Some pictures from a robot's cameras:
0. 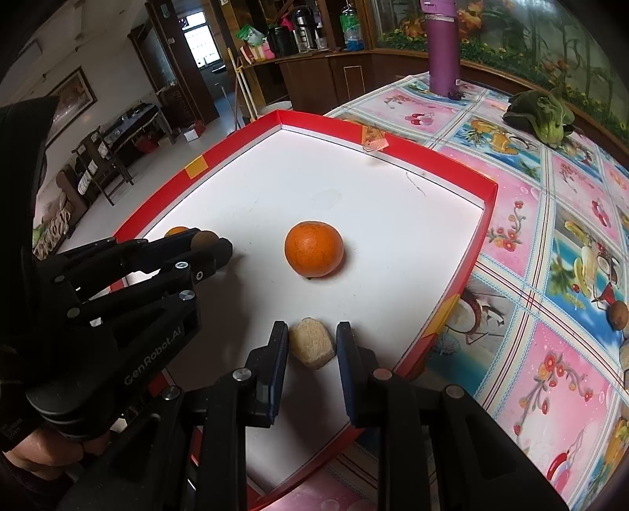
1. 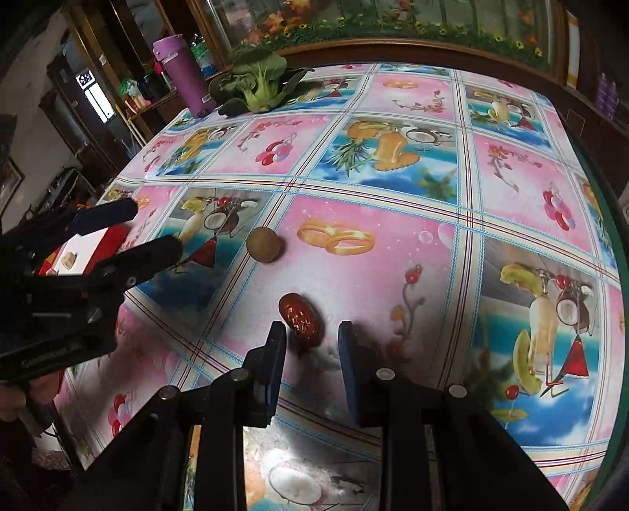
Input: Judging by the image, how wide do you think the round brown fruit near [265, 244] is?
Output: about 0.9 inches
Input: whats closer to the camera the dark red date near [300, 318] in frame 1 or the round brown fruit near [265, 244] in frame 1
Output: the dark red date
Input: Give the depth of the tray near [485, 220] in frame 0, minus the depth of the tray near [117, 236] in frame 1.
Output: -3.9 inches
